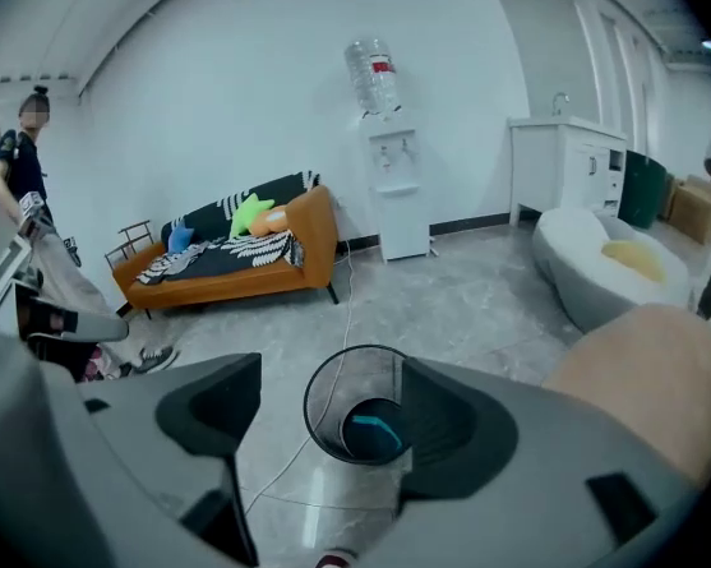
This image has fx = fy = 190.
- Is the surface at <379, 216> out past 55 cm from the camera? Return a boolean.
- True
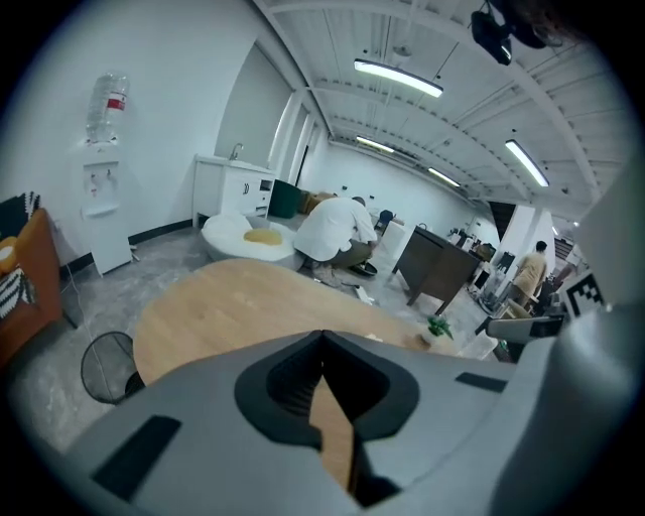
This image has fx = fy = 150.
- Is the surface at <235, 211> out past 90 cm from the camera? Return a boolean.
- True
